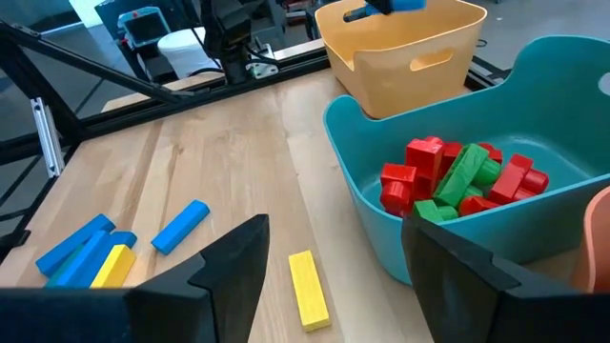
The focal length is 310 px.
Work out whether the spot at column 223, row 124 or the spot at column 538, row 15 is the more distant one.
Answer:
the spot at column 538, row 15
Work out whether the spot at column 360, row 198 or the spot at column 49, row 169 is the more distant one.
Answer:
the spot at column 49, row 169
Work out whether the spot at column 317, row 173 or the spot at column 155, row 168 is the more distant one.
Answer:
the spot at column 155, row 168
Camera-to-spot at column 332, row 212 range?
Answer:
14.2 in
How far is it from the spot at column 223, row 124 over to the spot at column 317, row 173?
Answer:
9.5 in
